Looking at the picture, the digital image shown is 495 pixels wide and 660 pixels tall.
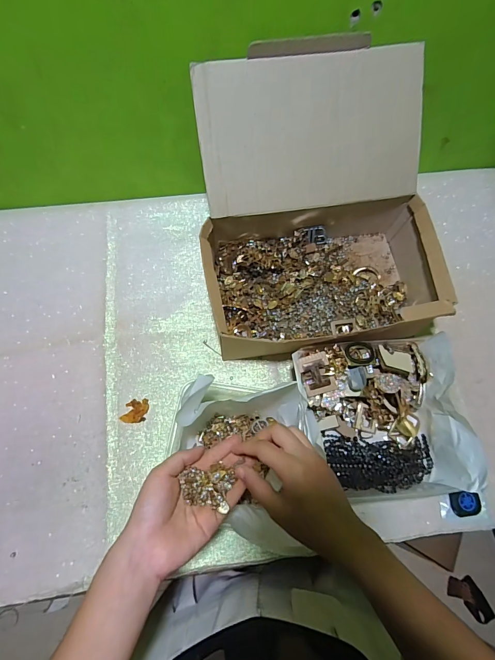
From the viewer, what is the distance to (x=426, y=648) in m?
0.252

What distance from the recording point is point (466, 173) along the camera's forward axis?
635 millimetres

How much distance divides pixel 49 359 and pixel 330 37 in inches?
23.02

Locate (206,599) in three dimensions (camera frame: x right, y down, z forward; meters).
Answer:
(-0.050, 0.329, 0.408)

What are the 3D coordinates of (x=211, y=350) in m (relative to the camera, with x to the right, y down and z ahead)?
(-0.056, 0.032, 0.525)

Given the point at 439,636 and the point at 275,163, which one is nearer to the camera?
the point at 439,636

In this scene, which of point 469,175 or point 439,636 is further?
point 469,175

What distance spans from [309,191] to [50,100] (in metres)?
0.372

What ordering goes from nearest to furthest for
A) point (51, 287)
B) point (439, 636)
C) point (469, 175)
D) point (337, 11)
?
point (439, 636) < point (337, 11) < point (51, 287) < point (469, 175)

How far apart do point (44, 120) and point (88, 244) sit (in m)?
0.184

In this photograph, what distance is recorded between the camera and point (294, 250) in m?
0.569

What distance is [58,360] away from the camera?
0.510m

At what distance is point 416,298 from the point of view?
535mm

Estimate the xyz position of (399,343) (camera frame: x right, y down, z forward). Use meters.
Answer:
(0.212, 0.018, 0.468)

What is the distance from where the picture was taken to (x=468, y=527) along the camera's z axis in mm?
441

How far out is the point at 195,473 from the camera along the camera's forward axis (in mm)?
337

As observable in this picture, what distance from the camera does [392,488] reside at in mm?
409

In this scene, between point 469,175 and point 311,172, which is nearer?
point 311,172

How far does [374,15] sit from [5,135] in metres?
0.518

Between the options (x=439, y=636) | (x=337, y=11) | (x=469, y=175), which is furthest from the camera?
(x=469, y=175)

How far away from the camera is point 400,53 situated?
43.9 centimetres

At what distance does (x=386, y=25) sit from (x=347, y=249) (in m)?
0.294

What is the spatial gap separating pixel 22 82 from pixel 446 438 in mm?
709
